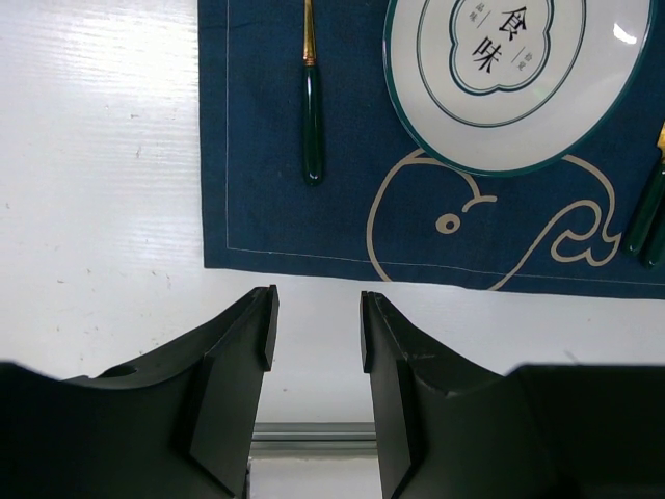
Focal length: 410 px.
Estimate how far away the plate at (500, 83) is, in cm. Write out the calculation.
Actual span: about 17.0 cm
Opposite edges: (389, 87), (627, 87)
Span in the image = 627 - 389 = 238 px
Depth = focal length * actual span / span in the image = 410 * 17.0 / 238 = 29.3 cm
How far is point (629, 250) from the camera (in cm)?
35.5
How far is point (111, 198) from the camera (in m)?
0.308
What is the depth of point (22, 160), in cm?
29.1
